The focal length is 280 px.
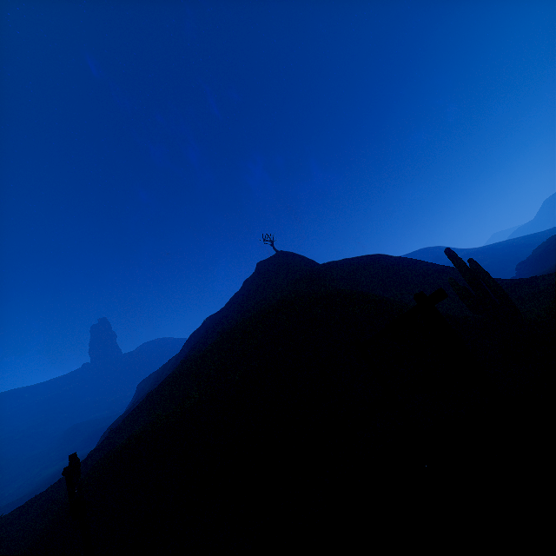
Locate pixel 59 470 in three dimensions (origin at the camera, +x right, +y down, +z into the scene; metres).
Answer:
(-51.77, 45.60, 65.88)

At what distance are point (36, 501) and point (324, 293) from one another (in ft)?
86.7

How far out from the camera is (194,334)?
51.2 metres

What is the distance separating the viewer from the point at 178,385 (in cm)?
1800

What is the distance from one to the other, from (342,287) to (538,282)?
48.1 feet

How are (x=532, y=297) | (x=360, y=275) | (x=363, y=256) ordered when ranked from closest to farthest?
(x=532, y=297) < (x=360, y=275) < (x=363, y=256)

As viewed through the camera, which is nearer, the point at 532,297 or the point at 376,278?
the point at 532,297

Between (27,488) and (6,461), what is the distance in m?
24.8

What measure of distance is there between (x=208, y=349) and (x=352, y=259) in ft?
69.8

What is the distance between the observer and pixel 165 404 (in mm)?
17500

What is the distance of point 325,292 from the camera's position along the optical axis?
15.1 metres

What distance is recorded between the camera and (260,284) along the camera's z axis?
39531mm

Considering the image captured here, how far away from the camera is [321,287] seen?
20469 mm

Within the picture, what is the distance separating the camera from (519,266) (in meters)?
70.0

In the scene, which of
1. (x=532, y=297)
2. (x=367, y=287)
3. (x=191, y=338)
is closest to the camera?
(x=532, y=297)

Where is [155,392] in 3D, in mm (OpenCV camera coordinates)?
(-9797, 9105, 22156)

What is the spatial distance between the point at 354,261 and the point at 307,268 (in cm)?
605

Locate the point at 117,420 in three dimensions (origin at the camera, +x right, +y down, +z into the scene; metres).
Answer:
(-24.65, 21.84, 42.75)

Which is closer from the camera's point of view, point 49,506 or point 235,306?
point 49,506

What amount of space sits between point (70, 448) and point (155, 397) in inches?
3403

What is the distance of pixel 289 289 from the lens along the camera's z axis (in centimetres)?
2405

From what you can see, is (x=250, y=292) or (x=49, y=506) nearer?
(x=49, y=506)

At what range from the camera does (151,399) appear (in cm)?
2212
